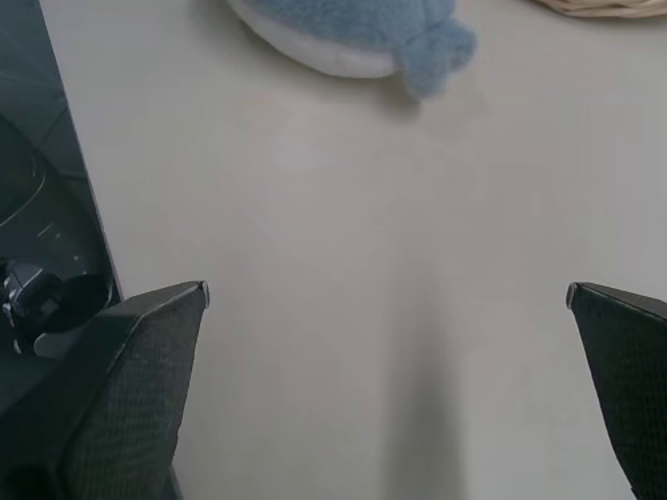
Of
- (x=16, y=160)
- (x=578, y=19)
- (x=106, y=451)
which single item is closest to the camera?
(x=106, y=451)

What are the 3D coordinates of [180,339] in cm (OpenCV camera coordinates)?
(-2.5, 1.5, 8.9)

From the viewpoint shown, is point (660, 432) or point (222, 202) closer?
point (660, 432)

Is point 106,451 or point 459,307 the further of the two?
point 459,307

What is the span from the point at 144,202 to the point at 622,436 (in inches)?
5.69

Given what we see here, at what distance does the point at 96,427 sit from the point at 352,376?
0.293ft

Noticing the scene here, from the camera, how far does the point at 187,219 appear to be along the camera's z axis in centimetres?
16.5

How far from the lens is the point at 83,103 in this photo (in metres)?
0.189

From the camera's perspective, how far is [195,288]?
0.320 feet

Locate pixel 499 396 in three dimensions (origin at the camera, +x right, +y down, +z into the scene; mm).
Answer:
(46, 40, 143)

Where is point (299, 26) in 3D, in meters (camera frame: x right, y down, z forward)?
(-0.012, -0.079, 0.187)

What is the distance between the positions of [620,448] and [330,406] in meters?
0.073

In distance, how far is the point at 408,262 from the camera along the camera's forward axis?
165 mm

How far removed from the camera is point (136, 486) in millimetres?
70

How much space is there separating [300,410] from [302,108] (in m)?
0.105

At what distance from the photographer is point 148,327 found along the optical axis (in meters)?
0.076

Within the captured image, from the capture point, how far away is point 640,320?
77 millimetres

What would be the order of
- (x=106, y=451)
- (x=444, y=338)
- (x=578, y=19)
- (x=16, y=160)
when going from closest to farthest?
(x=106, y=451)
(x=444, y=338)
(x=578, y=19)
(x=16, y=160)

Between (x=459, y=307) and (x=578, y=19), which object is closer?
(x=459, y=307)

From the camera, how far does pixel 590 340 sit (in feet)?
0.308

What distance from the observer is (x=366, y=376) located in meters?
0.143

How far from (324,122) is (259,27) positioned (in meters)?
0.045

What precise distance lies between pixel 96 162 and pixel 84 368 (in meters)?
0.130
